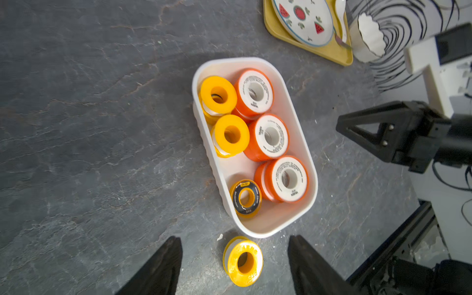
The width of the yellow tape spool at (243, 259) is 6.1 cm.
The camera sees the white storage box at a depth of 28.4 cm.
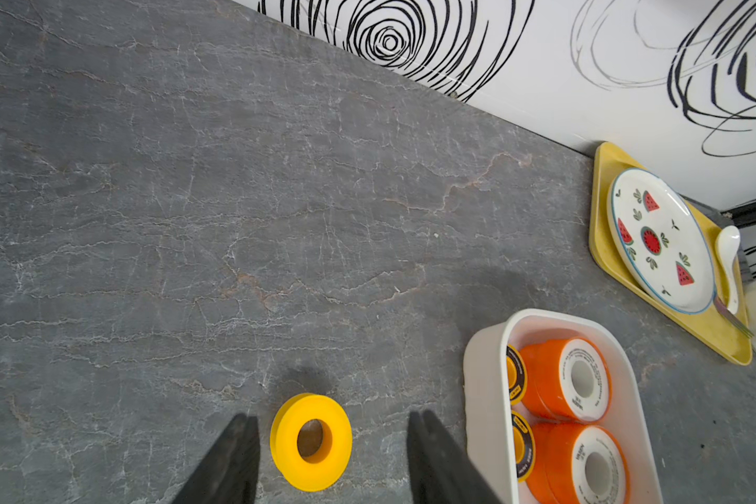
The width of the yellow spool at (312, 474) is 6.1 cm.
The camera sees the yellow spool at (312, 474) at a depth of 24.8 cm.
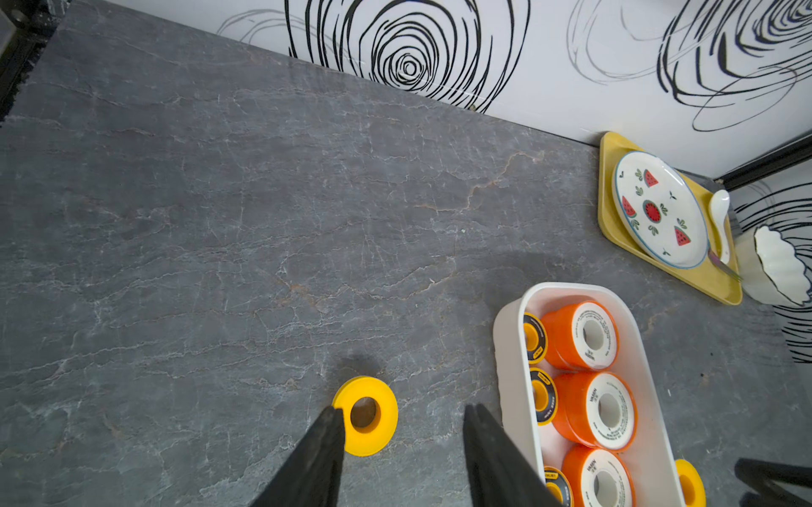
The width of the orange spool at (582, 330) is 8.1 cm.
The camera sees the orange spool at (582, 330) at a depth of 31.3 cm.
